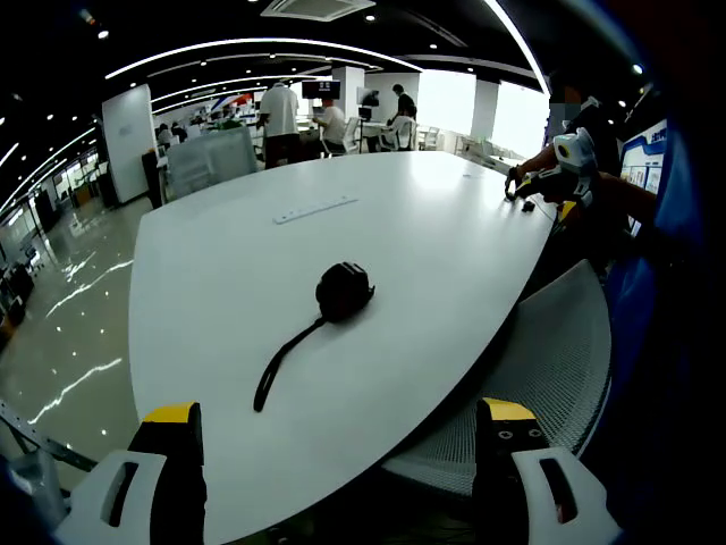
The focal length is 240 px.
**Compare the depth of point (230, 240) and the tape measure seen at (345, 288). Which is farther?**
point (230, 240)

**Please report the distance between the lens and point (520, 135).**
329.0 cm

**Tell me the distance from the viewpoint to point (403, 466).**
20.9 cm

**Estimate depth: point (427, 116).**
449.4 cm

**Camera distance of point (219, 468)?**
20.5 cm

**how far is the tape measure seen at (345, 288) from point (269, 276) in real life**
18.9 cm

